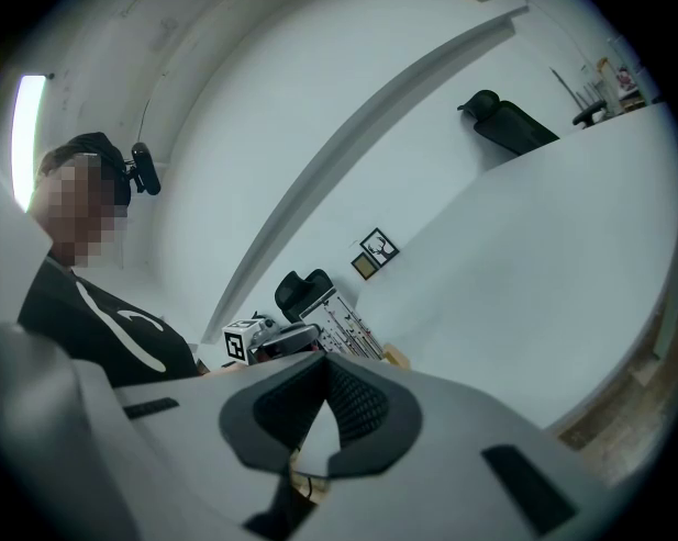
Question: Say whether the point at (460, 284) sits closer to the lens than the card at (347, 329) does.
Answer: nope

